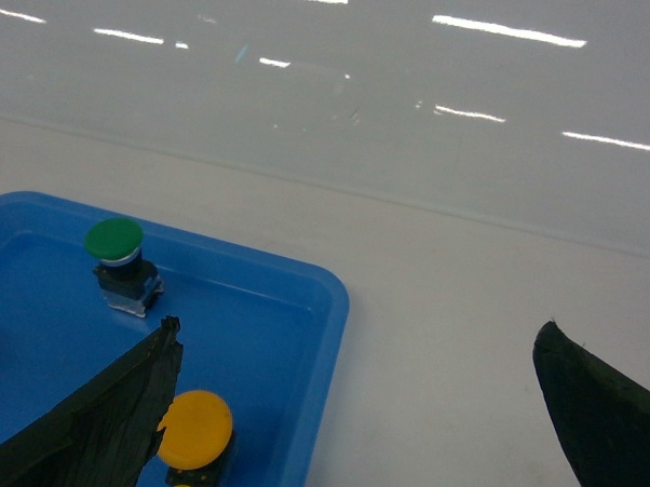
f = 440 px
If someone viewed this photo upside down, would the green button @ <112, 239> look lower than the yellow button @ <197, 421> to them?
yes
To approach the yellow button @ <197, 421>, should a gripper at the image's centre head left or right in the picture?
left
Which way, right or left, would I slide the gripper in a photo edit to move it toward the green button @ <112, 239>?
left
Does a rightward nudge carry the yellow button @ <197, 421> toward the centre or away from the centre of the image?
toward the centre
